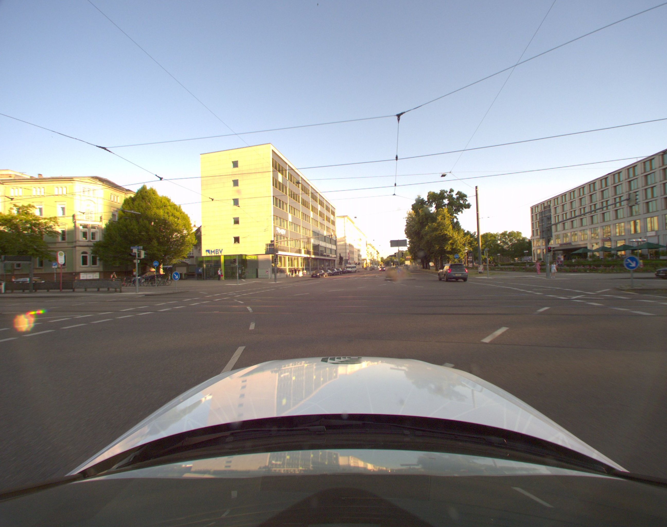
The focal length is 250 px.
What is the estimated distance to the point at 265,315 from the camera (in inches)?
317

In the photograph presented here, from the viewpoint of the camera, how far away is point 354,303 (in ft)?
32.7

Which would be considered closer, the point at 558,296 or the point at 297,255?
the point at 558,296

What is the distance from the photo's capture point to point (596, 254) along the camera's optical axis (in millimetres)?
61950

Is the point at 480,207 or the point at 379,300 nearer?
the point at 379,300

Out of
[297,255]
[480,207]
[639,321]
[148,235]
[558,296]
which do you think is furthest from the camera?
[297,255]

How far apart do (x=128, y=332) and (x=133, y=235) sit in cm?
3933

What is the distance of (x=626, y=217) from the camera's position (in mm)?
58947

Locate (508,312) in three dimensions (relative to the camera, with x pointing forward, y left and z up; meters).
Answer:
(7.34, -5.00, -1.45)

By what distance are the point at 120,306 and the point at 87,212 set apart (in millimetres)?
47636

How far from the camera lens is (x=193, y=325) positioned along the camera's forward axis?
6795 millimetres

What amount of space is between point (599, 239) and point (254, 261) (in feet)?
289

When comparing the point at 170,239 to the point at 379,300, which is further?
the point at 170,239

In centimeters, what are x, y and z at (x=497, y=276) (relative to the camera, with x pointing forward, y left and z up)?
(2956, -1890, -169)

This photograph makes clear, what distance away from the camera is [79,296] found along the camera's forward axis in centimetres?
1798

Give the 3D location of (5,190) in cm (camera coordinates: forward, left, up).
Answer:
(3851, 5132, 1088)

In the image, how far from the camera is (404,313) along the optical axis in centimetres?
769

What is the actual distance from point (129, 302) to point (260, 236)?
30.0 metres

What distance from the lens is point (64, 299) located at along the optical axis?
1607 cm

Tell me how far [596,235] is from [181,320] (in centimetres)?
9699

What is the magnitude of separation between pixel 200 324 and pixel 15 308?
13.0m

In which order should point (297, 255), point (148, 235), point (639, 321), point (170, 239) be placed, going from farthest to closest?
point (297, 255) → point (170, 239) → point (148, 235) → point (639, 321)

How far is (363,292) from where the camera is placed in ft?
45.4
